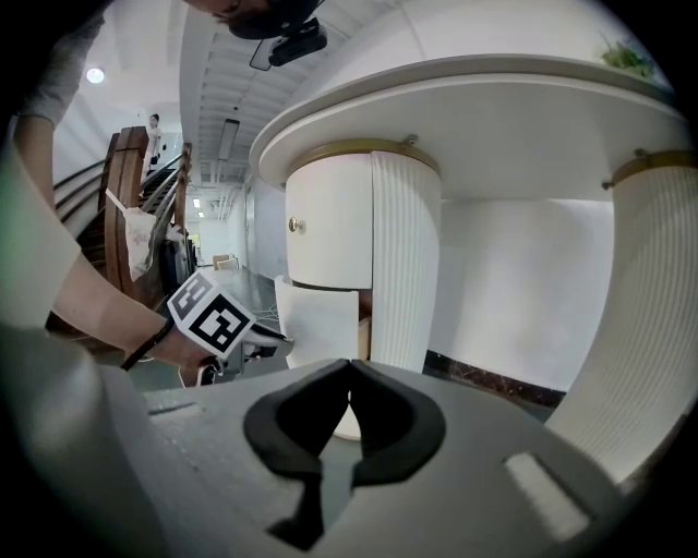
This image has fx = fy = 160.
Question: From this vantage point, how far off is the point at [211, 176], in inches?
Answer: 119.1 in

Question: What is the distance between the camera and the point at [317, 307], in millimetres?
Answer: 270 mm

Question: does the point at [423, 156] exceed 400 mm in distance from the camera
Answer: no

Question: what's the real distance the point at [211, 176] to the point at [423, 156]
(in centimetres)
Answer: 519.1 cm

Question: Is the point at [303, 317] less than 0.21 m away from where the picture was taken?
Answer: no

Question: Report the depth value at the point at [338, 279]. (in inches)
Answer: 10.9 in

